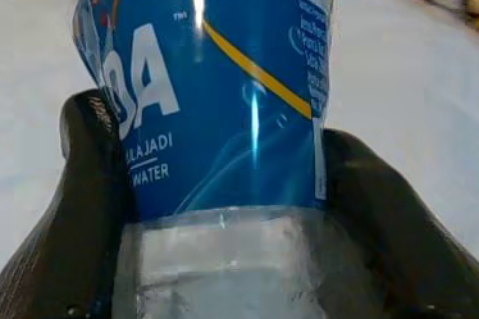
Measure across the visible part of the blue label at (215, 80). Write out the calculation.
Actual span ≈ 3.5 cm
Edges: (105, 89), (325, 72)
Span in the image = √((325 − 105)² + (89 − 72)²) = 221 px
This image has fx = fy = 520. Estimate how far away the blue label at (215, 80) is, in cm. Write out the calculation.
Depth = focal length × actual span / span in the image = 520 × 3.5 / 221 = 8.2 cm
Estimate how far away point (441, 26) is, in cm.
42.0
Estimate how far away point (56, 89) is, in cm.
36.5
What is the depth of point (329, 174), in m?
0.078
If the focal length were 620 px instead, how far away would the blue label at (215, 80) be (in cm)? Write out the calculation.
Depth = focal length × actual span / span in the image = 620 × 3.5 / 221 = 9.8 cm
